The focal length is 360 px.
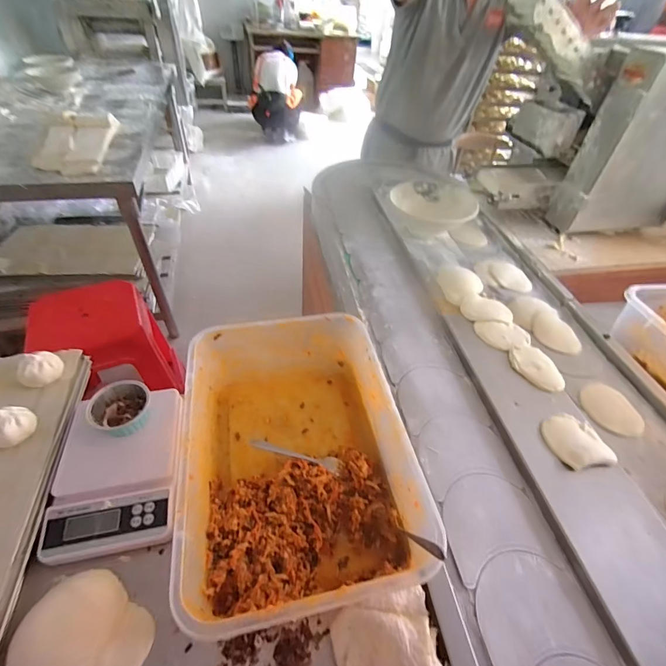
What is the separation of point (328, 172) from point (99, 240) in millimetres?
986

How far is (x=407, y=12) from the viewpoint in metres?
1.098

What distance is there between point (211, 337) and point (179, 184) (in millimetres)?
2397

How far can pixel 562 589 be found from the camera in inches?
17.07

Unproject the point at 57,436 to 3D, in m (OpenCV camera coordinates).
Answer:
(-0.392, 0.147, 0.520)

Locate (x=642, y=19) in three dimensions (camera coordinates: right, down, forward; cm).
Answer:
(137.5, -139.5, 162.1)

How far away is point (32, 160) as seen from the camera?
1.245 m

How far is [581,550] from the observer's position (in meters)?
0.451

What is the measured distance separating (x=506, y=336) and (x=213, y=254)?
69.53 inches

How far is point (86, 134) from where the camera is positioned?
4.539 feet

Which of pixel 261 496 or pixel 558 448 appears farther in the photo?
pixel 558 448

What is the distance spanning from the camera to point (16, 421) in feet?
1.612

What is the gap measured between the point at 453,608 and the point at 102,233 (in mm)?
1683

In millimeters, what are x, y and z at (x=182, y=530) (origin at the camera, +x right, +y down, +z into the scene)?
(-153, 201, 371)

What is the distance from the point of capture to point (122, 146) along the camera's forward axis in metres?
1.407

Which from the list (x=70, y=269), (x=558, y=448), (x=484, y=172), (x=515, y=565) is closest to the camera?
(x=515, y=565)

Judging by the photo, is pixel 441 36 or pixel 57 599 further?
pixel 441 36

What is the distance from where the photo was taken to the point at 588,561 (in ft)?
1.457

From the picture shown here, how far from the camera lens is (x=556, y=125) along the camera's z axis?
0.874 meters

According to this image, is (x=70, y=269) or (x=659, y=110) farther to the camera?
(x=70, y=269)

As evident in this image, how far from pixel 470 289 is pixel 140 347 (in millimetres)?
936

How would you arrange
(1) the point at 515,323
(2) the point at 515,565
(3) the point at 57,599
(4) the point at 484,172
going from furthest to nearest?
(4) the point at 484,172 > (1) the point at 515,323 > (2) the point at 515,565 > (3) the point at 57,599

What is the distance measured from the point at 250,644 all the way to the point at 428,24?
148.4cm
